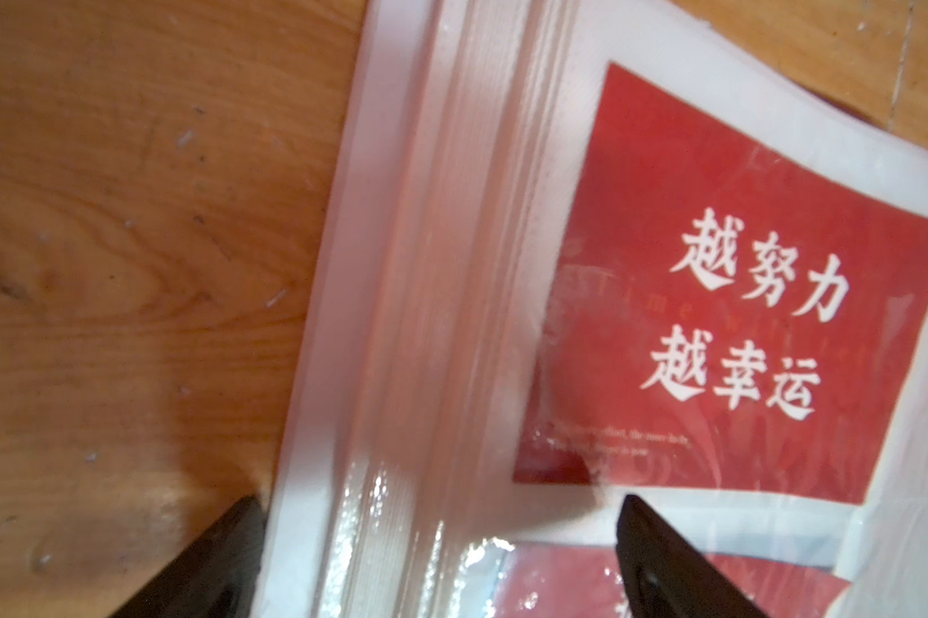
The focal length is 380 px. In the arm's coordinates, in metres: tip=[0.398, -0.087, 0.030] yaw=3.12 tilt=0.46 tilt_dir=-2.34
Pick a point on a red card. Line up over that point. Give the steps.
Red card: at (745, 285)
Spot straight below the gripper: (427, 504)
Error right in the image ≈ 0.097 m
Error up in the image ≈ 0.053 m
Image right, in the arm's axes = (cos(yaw), sin(yaw)) = (cos(3.12), sin(3.12)) = (-1.000, 0.022)
Image up, in the arm's axes = (-sin(yaw), cos(yaw)) = (-0.022, -1.000)
Move = error right × image right + error up × image up = 0.097 × (-1.000, 0.022) + 0.053 × (-0.022, -1.000) = (-0.098, -0.051) m
Target = tip + move = (0.398, -0.087) + (-0.098, -0.051) = (0.300, -0.138) m
Distance to move = √((-0.098)² + (-0.051)²) = 0.110 m
Lined up before the move (within 0.02 m)? 0.110 ≥ 0.02, so no
